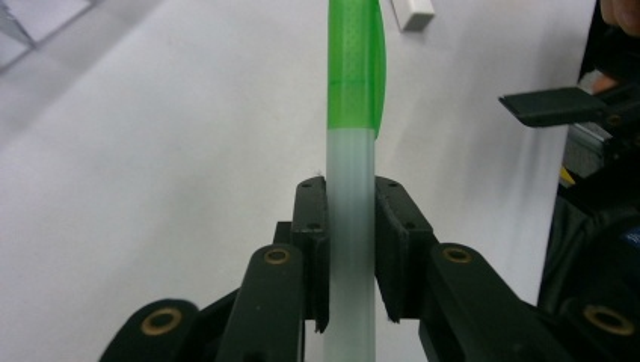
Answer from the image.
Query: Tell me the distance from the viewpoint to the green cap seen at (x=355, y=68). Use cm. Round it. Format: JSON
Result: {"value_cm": 8}
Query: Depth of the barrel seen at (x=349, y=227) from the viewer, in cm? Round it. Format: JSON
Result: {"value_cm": 8}
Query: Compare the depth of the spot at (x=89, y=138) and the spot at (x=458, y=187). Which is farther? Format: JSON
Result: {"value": "spot at (x=458, y=187)"}
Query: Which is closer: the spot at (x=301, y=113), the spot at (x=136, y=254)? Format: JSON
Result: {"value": "spot at (x=136, y=254)"}
